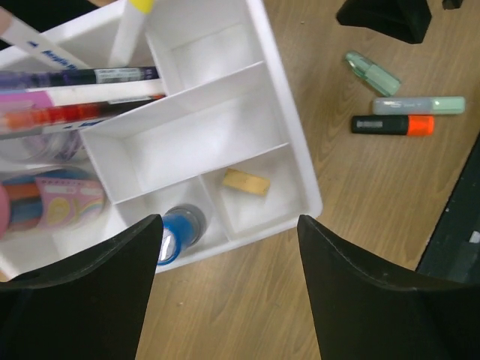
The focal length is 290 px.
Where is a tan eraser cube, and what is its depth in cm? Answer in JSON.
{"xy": [235, 179], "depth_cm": 21.4}
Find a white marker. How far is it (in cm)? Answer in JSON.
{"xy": [16, 33], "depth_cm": 15.1}
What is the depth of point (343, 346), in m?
0.09
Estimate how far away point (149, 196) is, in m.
0.24
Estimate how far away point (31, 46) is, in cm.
15.9
